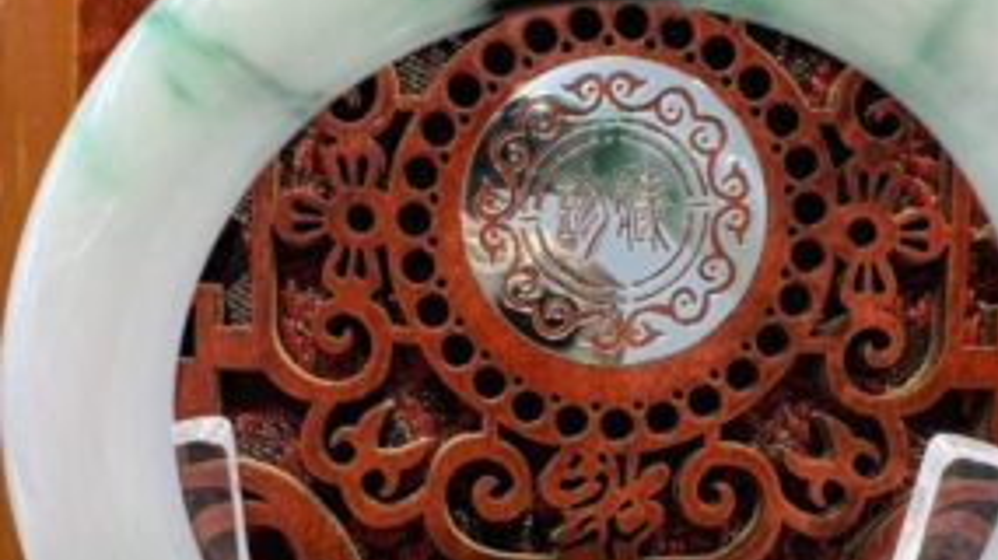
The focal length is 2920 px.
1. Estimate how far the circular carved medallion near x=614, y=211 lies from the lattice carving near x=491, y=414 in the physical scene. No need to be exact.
about 2 centimeters
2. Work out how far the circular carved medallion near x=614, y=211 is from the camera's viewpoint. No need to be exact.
about 23 centimeters
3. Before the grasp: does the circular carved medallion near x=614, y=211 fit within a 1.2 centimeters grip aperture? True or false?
false
